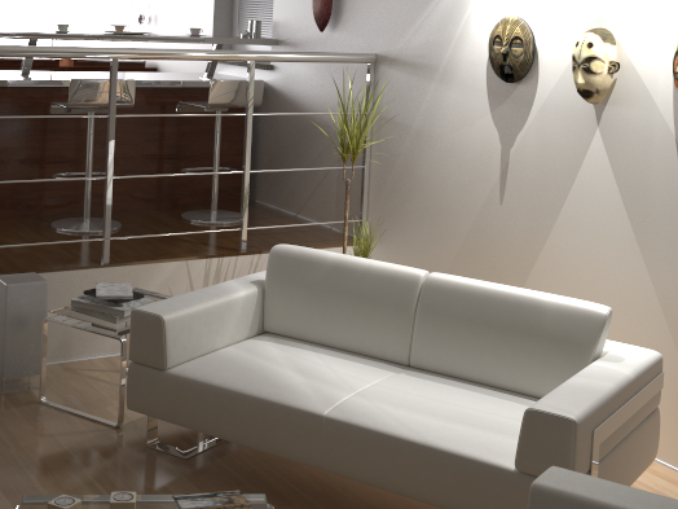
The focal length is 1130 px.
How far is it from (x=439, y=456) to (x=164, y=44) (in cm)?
547

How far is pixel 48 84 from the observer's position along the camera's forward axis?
650 cm

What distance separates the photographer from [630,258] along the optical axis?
479cm

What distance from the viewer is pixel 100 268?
219 inches

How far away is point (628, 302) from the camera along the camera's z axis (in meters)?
4.83

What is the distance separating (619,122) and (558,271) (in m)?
0.76

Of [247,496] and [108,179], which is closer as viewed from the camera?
[247,496]

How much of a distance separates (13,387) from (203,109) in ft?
7.50

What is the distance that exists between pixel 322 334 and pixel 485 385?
713 millimetres

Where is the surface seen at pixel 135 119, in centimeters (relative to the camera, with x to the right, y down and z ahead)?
(-124, -81, 686)

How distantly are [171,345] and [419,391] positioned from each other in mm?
938

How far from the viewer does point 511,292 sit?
431 cm

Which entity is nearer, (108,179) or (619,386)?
(619,386)

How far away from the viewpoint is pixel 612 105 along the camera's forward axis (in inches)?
188

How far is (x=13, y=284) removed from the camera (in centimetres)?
503

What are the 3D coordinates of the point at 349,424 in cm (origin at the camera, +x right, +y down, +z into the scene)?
(4, 55, 395)

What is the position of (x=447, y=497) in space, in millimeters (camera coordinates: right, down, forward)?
(339, 747, 3779)

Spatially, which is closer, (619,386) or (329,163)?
(619,386)

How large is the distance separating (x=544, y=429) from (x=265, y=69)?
4105 millimetres

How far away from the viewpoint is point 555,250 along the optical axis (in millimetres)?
5160

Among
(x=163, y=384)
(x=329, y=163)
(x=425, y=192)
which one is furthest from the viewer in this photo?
(x=329, y=163)

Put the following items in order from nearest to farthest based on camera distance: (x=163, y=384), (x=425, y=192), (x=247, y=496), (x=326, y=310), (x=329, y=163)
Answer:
(x=247, y=496)
(x=163, y=384)
(x=326, y=310)
(x=425, y=192)
(x=329, y=163)

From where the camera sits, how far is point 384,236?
20.6ft
